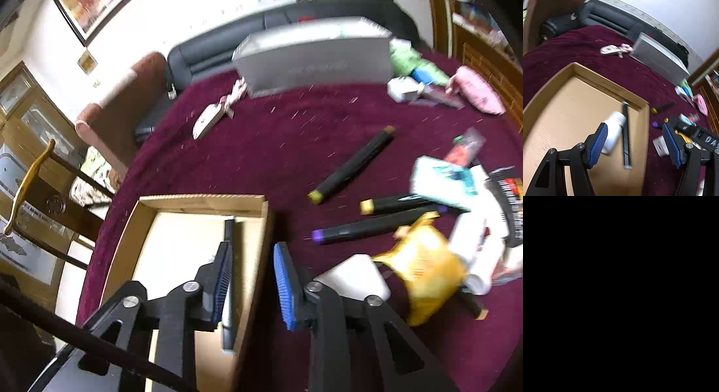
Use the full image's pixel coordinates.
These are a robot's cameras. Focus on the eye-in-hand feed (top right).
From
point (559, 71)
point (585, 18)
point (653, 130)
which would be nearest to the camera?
point (559, 71)

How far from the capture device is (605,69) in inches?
11.84

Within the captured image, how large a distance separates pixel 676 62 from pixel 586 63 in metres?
0.500

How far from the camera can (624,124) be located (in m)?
0.204

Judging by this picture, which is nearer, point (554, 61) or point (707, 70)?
point (554, 61)

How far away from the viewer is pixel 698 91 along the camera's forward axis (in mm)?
1164

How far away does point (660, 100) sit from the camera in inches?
13.44

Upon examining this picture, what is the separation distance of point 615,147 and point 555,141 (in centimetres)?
10.6

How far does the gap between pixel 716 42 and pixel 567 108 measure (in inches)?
84.47

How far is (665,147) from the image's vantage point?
0.654ft

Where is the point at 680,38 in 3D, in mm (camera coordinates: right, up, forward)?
(907, 939, 1263)

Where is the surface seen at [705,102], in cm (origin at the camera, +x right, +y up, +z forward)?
(100.9, -6.0, 96.2)

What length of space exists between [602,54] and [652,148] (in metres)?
0.322

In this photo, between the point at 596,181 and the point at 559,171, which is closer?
the point at 559,171

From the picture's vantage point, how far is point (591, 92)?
227 mm

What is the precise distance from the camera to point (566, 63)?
9.46 inches

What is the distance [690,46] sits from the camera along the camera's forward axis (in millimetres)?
1299
